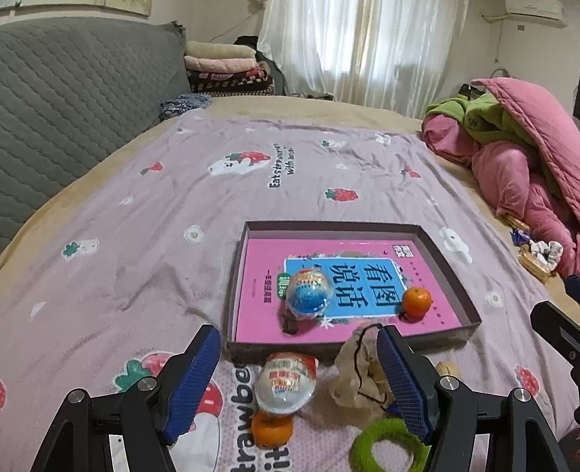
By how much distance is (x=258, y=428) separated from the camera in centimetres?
19.1

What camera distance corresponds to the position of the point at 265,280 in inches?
14.21

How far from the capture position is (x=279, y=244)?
0.427 m

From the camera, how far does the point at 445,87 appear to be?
7.953 feet

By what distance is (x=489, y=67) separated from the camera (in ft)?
7.077

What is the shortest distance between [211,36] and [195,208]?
2.481m

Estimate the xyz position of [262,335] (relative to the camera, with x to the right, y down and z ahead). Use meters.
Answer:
(-0.031, 0.110, 0.284)

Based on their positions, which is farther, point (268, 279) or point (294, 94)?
point (294, 94)

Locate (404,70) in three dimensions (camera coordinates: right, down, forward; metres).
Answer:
(1.208, -1.845, 2.343)

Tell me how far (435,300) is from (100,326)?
448 mm

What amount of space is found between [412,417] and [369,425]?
0.180 meters

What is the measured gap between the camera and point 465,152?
2.772 feet

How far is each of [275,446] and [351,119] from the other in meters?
1.305

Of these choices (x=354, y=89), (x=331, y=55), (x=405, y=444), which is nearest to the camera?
(x=405, y=444)

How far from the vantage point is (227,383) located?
234mm

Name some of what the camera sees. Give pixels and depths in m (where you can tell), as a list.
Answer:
- beige pouch (358, 374): 0.196 m
- shallow box (458, 284): 0.323 m
- green ring (386, 454)
- grey padded headboard (44, 103)
- blue toy egg (308, 294): 0.282 m
- orange (417, 302): 0.296 m

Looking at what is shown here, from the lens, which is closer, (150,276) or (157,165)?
(150,276)

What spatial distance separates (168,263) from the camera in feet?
1.177
